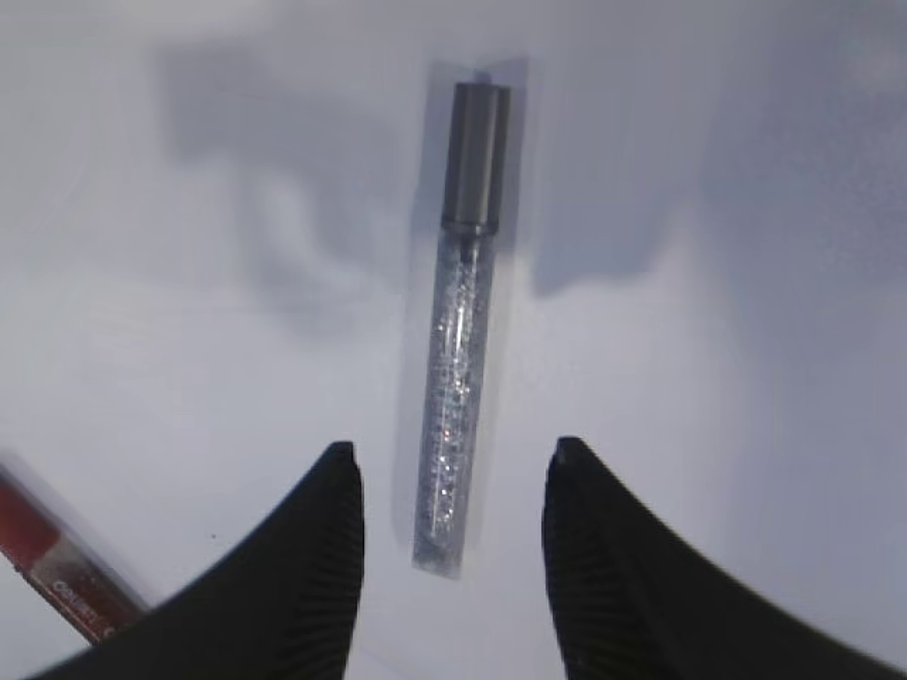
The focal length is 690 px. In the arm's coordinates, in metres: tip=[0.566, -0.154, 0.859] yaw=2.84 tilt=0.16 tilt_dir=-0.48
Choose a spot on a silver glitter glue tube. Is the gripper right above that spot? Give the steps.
Silver glitter glue tube: pixel (471, 218)
Going straight down, the gripper lands at: (483, 320)
Gap right in the picture ≈ -0.004 m
Gap up in the picture ≈ 0.028 m
Picture right, in the arm's axes = (cos(yaw), sin(yaw)) = (cos(2.84), sin(2.84)) = (-0.955, 0.297)
Picture up, in the arm's axes = (-sin(yaw), cos(yaw)) = (-0.297, -0.955)
Move = gap right × picture right + gap up × picture up = -0.004 × (-0.955, 0.297) + 0.028 × (-0.297, -0.955) = (-0.004, -0.028) m
Goal = tip + move = (0.566, -0.154) + (-0.004, -0.028) = (0.562, -0.182) m
Distance to move = √((-0.004)² + (-0.028)²) = 0.028 m
Lined up (within 0.02 m)? 0.028 ≥ 0.02, so no
